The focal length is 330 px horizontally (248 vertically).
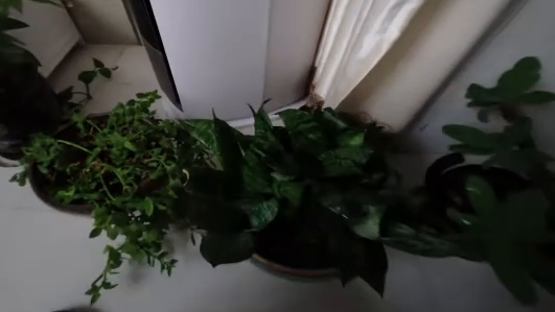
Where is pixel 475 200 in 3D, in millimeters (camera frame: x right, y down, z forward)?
(226, 58, 483)

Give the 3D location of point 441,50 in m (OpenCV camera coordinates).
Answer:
(0.234, -0.199, 0.484)

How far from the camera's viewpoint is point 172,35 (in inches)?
19.76

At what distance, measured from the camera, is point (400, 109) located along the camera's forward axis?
638 millimetres

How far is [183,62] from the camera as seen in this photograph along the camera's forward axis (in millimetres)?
580

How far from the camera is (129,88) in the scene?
894 mm

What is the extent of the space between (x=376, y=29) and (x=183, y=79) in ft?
1.281

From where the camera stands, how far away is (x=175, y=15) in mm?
455

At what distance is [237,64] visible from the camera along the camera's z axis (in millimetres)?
615

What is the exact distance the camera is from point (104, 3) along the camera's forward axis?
825mm

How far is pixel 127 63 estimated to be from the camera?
979mm

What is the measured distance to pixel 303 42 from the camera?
65.5 cm

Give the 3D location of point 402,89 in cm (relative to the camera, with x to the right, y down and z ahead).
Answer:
(21.0, -15.0, 59.1)
